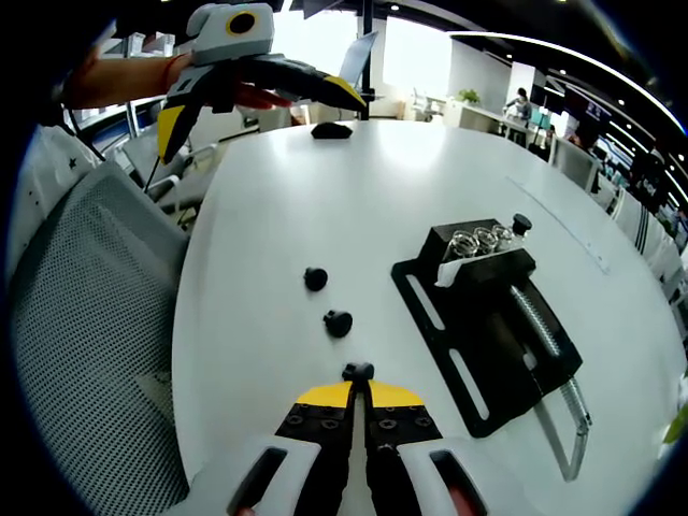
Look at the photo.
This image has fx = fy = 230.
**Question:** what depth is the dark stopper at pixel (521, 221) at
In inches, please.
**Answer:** 5.7 inches

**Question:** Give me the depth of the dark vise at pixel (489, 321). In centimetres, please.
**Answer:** 13.1 centimetres

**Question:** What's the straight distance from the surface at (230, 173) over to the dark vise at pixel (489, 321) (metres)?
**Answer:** 0.432 metres

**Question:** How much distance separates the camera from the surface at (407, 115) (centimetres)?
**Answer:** 365.1 centimetres

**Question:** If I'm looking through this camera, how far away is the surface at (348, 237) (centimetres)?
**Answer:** 22.1 centimetres

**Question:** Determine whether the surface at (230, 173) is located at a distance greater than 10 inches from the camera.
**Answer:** yes

